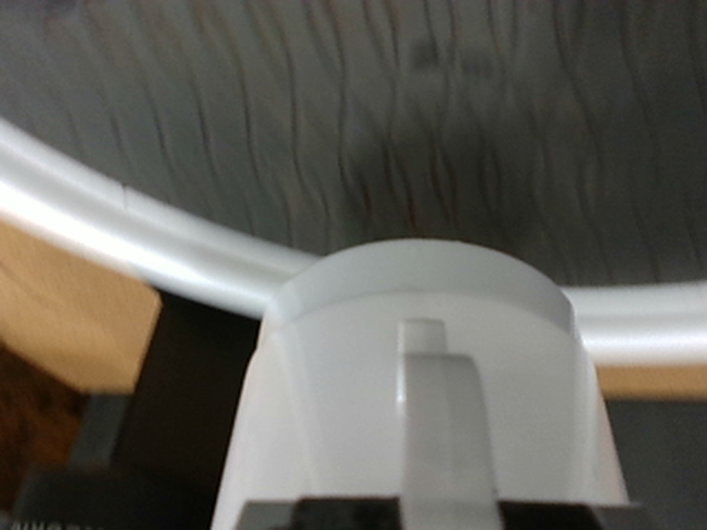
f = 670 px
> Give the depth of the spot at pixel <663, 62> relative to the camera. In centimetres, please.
11.3 cm.
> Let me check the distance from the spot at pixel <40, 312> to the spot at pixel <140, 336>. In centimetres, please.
9.7 cm.
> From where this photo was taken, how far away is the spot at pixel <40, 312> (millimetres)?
675 mm.
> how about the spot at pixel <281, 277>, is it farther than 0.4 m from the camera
No.
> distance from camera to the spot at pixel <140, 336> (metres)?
0.699 m.
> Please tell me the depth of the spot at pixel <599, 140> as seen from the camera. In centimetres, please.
13.0 cm.
